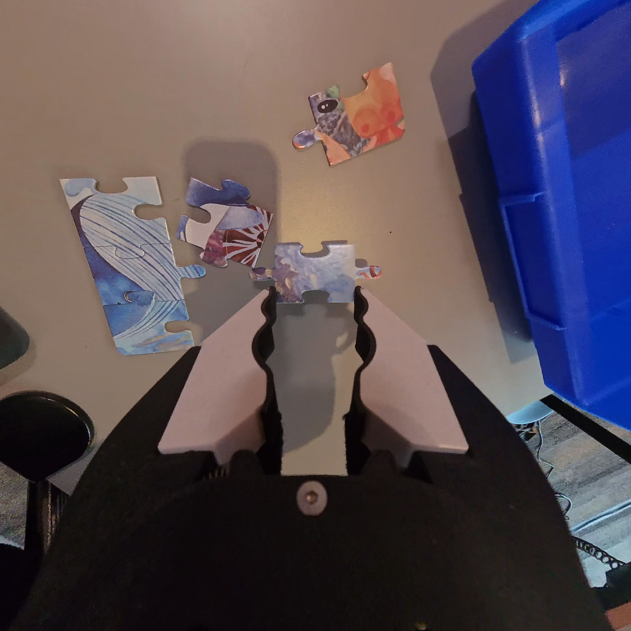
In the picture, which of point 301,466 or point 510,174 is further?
point 301,466

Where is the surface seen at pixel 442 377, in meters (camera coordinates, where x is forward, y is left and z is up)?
(0.080, -0.039, -0.019)

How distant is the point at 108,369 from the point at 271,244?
0.135 m

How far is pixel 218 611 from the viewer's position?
1.48 inches

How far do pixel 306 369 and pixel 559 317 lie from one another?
0.153m

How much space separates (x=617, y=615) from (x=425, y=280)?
4.093 feet

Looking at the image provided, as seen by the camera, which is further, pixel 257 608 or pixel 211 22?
pixel 211 22

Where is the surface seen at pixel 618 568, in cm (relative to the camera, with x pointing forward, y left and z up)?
(84.6, -96.9, -81.0)

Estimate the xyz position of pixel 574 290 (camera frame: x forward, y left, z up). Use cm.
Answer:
(13.7, -13.4, 1.3)

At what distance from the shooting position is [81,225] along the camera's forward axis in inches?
5.68

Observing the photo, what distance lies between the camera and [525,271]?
15.3 cm

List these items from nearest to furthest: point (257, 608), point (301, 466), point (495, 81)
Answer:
point (257, 608), point (495, 81), point (301, 466)

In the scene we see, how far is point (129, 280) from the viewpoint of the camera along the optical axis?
157 millimetres

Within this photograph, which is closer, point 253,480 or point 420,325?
point 253,480

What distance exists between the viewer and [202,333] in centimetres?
17.4

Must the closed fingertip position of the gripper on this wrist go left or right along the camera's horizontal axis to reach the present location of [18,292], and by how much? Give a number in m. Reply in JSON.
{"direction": "left", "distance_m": 0.171}

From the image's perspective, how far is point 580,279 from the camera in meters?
0.135

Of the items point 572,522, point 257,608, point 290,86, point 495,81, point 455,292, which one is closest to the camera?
point 257,608

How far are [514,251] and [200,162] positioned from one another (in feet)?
0.591

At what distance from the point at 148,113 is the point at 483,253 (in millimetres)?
211

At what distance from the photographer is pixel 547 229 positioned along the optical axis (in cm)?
12.6

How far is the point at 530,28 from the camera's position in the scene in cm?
9.5

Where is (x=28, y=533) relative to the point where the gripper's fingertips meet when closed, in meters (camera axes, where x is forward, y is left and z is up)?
(0.045, 0.214, -0.177)

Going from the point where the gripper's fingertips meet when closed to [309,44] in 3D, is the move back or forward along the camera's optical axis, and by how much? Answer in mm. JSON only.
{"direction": "back", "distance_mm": 22}

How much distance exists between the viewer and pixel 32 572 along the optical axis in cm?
18.4

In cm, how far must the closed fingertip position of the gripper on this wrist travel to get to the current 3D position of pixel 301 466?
16.0

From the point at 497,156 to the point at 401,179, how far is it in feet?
0.153
